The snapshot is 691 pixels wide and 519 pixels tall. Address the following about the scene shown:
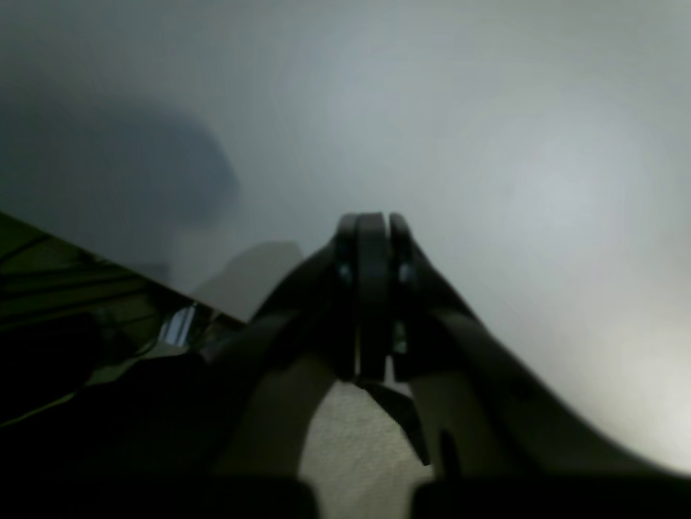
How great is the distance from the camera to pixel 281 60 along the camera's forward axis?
0.188 meters

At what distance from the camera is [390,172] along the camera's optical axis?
18.0 centimetres

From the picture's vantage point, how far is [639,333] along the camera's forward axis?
0.162 metres

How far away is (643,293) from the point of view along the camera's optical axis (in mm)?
162

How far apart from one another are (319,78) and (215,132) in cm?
5.6

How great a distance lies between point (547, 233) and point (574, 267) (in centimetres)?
1.9

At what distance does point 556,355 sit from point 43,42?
285mm

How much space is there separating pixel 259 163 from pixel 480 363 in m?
0.152

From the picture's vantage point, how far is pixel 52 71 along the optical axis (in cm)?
19.8

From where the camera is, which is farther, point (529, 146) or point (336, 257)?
point (529, 146)

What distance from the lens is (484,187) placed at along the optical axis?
17.3 centimetres

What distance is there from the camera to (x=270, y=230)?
0.188 m

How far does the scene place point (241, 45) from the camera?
0.624ft

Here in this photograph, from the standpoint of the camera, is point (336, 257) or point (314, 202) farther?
point (314, 202)

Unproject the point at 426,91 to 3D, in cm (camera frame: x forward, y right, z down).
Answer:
(17.8, 3.7, -7.7)

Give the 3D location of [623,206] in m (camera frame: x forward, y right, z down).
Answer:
(0.164, 0.122, -0.023)

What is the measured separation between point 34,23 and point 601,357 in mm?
312

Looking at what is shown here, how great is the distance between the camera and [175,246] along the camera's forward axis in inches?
7.61

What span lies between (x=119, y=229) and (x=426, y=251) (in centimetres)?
14.8

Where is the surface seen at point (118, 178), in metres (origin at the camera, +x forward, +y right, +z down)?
(0.195, -0.109, -0.039)

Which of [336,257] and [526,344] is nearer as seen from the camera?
[336,257]
